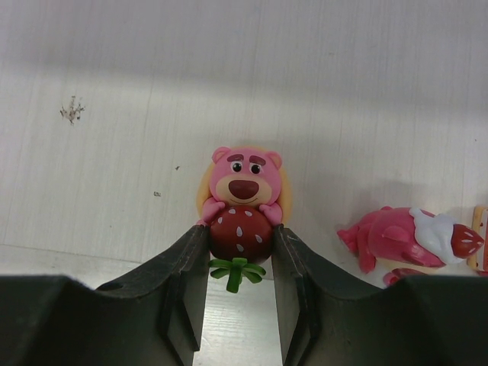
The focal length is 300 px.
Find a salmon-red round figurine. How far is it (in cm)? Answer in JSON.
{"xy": [241, 232], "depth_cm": 12.9}
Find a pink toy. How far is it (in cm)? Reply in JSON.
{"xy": [414, 242], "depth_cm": 12.6}
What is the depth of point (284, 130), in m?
0.187
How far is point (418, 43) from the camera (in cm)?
18.9
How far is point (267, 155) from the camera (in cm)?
15.1
